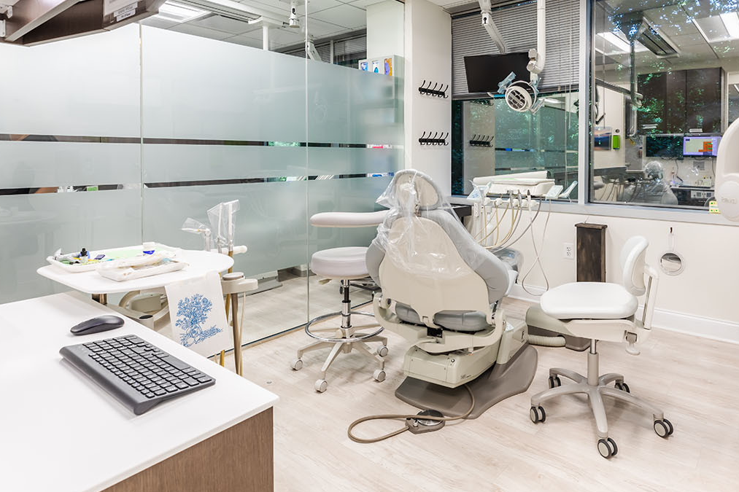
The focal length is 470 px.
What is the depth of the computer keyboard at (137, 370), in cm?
100.2
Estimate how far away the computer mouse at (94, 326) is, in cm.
128.7
